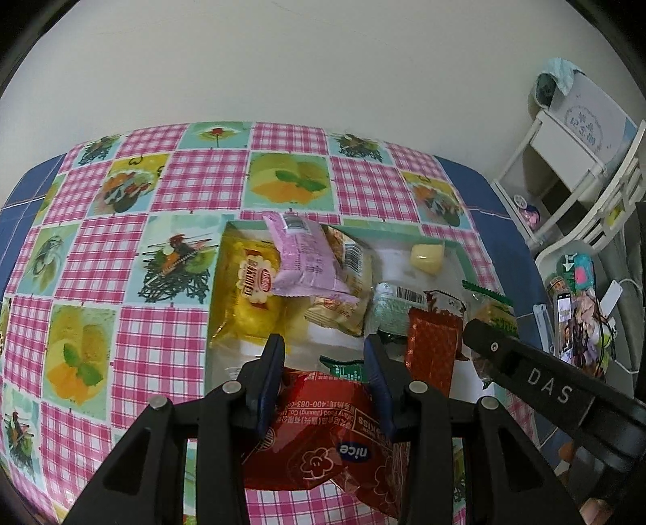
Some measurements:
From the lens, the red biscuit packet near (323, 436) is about 7 cm away.
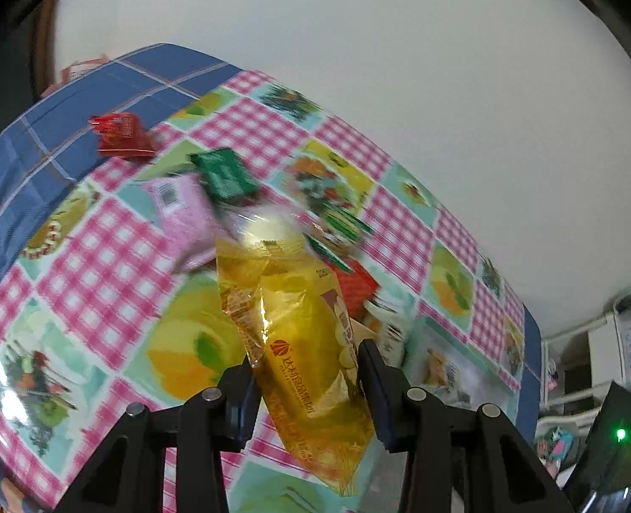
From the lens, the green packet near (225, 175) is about 25 cm away.
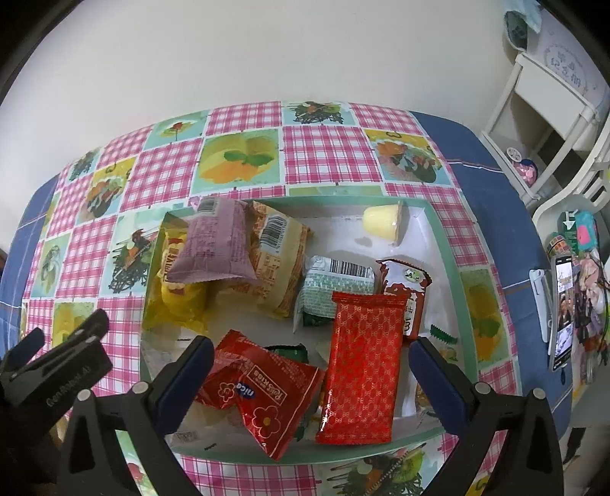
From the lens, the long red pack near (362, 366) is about 16 cm away.
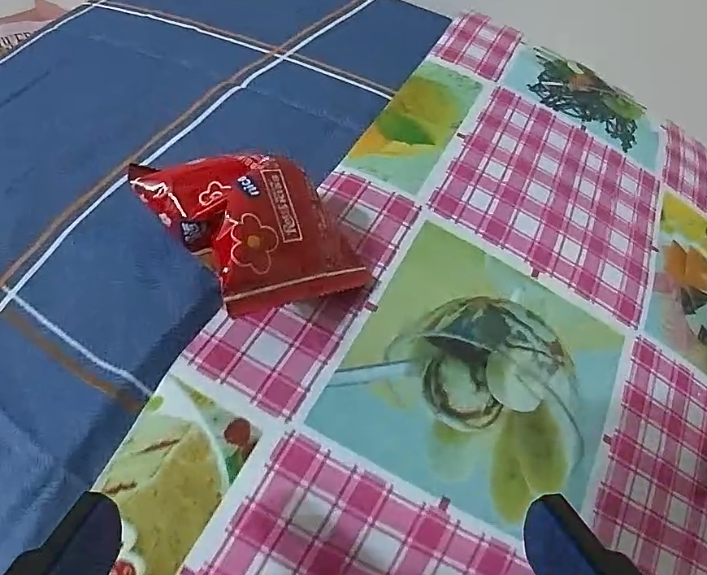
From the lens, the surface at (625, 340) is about 22 cm away.
